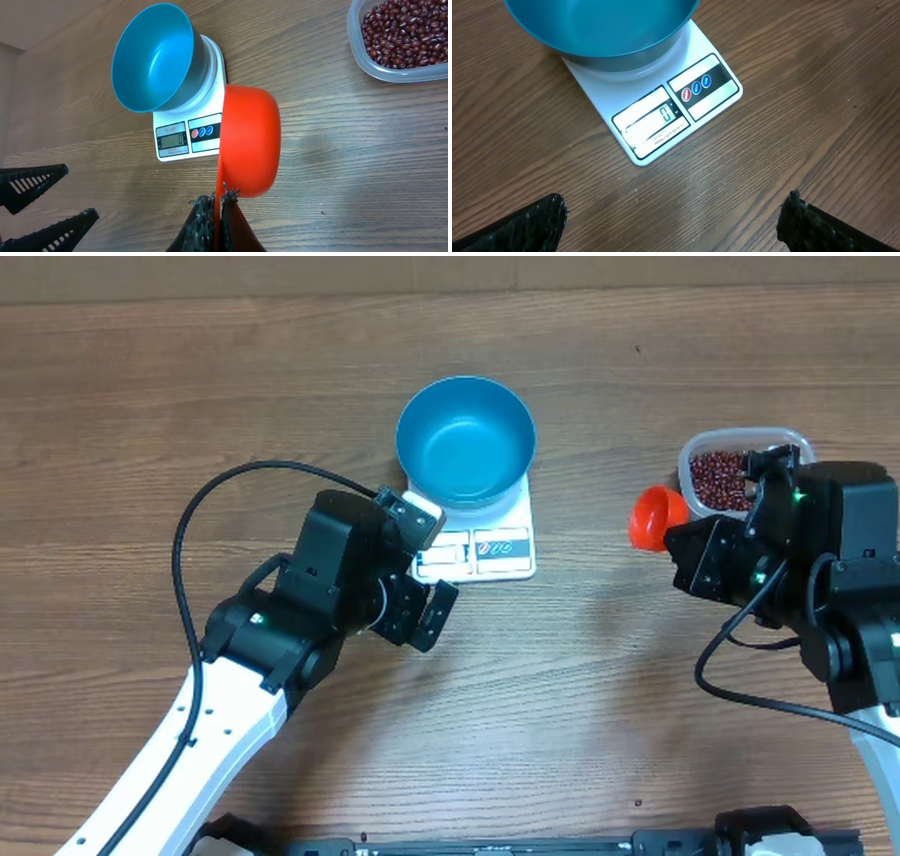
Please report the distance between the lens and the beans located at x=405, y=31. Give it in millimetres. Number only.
238

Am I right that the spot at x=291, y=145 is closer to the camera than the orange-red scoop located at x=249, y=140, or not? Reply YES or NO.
NO

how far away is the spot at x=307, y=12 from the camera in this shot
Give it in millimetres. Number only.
336

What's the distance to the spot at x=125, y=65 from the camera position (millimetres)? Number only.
386

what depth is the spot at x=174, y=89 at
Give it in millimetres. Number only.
386

